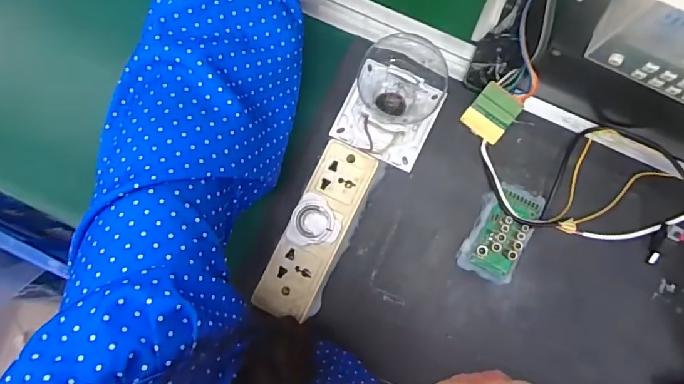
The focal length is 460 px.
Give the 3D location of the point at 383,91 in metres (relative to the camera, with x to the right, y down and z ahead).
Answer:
(0.038, -0.091, 0.416)

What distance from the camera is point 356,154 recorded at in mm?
430

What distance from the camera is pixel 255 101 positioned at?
356 mm

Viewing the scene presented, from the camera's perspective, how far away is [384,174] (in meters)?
0.453

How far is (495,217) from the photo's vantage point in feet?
1.446

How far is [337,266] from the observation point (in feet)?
1.471

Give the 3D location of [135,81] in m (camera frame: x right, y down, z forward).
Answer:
(-0.144, -0.077, 0.322)

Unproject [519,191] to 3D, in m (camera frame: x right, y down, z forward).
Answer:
(0.171, -0.001, 0.445)

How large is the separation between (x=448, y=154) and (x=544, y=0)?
0.175 metres

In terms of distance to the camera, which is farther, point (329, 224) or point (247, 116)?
point (329, 224)

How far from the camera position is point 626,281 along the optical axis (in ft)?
1.433

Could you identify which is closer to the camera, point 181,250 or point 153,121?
point 181,250

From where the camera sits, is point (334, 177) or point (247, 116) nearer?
point (247, 116)

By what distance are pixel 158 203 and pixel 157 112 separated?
66 millimetres

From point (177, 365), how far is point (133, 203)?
0.099m

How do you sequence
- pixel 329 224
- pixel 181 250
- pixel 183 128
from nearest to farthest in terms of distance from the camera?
pixel 181 250
pixel 183 128
pixel 329 224

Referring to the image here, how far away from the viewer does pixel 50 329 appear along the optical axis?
0.753 feet

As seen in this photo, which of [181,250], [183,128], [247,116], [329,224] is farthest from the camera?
[329,224]

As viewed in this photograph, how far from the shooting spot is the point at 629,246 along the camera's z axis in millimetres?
435

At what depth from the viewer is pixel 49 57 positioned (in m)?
0.594

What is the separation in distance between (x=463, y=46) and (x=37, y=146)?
568mm

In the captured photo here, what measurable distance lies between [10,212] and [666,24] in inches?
40.74

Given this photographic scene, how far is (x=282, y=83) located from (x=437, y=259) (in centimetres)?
22.0
